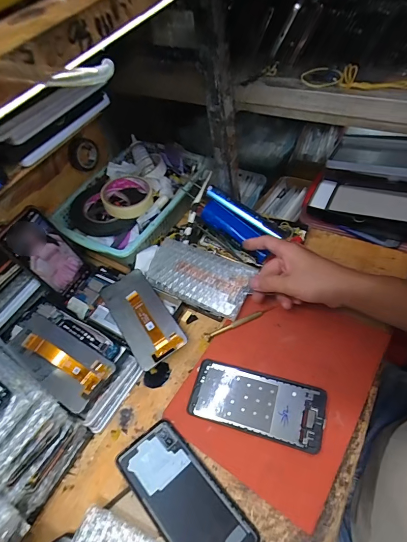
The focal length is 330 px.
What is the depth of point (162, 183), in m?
0.584
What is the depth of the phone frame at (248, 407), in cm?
41.2
